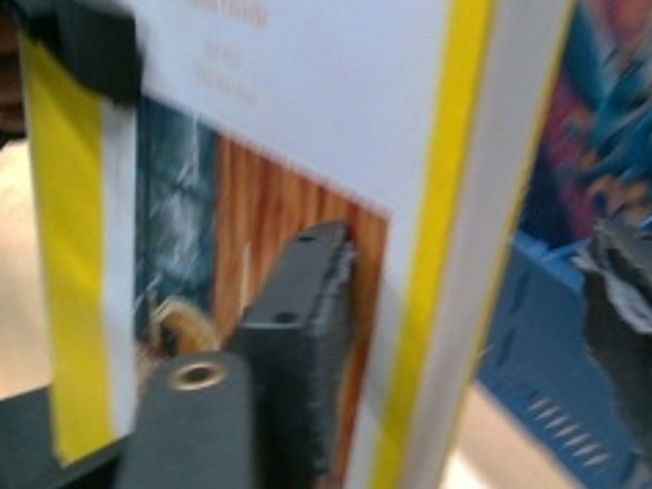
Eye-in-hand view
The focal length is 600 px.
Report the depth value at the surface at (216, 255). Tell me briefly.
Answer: Relative to the camera, the surface at (216, 255) sits at a depth of 13.9cm.
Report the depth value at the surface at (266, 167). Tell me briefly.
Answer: Relative to the camera, the surface at (266, 167) sits at a depth of 11.8cm.
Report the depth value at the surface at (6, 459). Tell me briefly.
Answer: Relative to the camera, the surface at (6, 459) sits at a depth of 24.2cm.
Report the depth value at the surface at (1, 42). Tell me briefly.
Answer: Relative to the camera, the surface at (1, 42) sits at a depth of 20.1cm.
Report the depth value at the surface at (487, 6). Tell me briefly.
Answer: Relative to the camera, the surface at (487, 6) sits at a depth of 7.7cm.
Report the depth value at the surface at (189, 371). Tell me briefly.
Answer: Relative to the camera, the surface at (189, 371) sits at a depth of 6.9cm.
